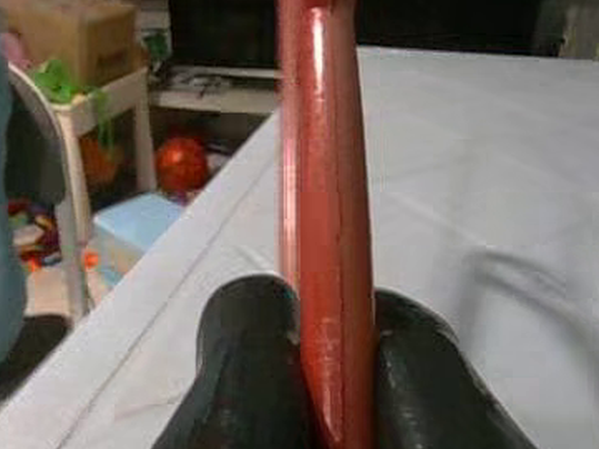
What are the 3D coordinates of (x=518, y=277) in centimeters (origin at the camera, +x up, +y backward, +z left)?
(-2.6, -33.0, -10.6)

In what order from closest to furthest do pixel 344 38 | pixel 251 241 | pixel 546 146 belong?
pixel 344 38 < pixel 251 241 < pixel 546 146

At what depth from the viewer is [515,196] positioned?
42.9 centimetres

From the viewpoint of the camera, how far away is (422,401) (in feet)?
0.208

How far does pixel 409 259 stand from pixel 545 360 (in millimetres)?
94

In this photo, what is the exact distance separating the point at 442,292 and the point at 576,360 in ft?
0.219

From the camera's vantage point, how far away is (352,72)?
3.86 inches

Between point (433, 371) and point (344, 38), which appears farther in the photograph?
point (344, 38)

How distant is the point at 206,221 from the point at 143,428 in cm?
17.1

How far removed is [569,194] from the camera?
436 millimetres

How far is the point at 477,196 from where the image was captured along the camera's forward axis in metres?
0.426

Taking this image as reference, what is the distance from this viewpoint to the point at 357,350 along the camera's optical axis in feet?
0.239

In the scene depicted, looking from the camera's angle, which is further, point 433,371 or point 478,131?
point 478,131

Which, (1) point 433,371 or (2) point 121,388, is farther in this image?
(2) point 121,388

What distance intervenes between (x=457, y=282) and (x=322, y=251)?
0.252 m

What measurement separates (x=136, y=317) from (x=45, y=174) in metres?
0.557

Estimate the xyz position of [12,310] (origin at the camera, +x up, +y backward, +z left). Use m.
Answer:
(-0.095, -0.733, 0.316)

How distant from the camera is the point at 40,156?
2.571 ft

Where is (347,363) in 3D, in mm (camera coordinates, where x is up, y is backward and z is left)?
(-15, -72, -5)

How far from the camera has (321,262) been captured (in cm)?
8.1

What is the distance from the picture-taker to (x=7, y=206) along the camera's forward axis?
2.527 feet

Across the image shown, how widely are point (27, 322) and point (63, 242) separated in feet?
0.437

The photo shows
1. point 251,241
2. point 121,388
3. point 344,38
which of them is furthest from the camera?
point 251,241
